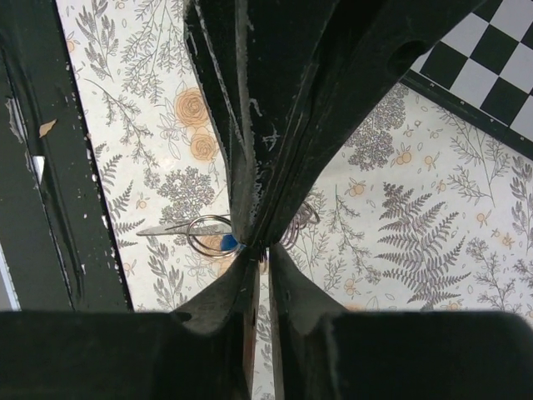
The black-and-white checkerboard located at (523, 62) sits 356 mm from the gripper's fingertips.
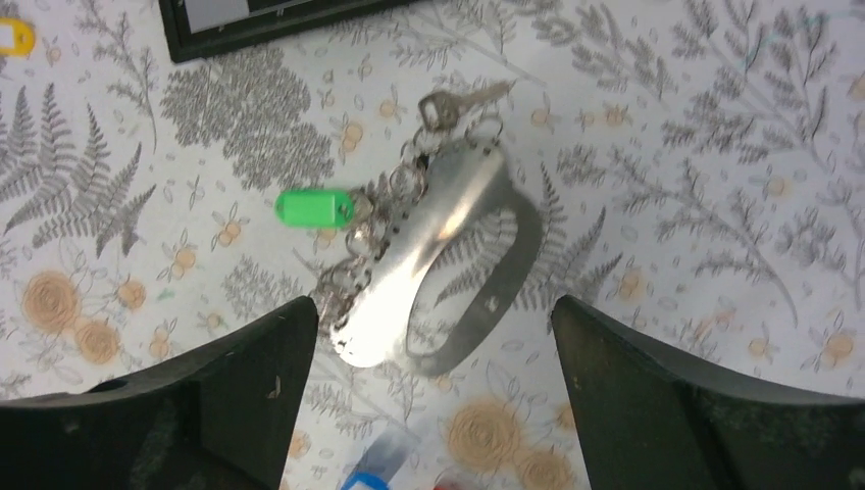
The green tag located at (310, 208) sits 140 mm from the gripper's fingertips.
